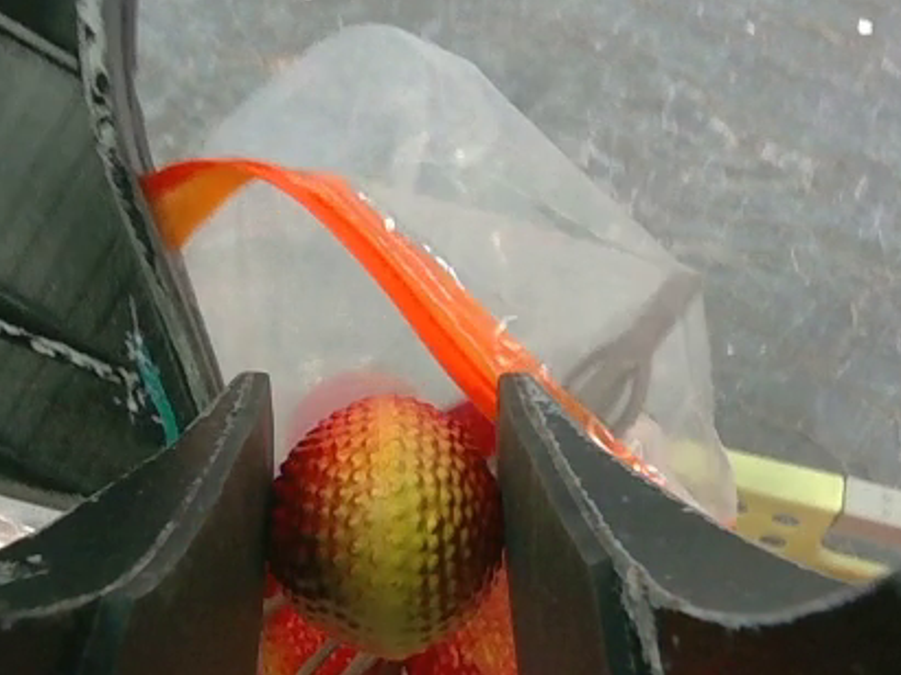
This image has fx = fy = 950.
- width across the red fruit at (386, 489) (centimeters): 3
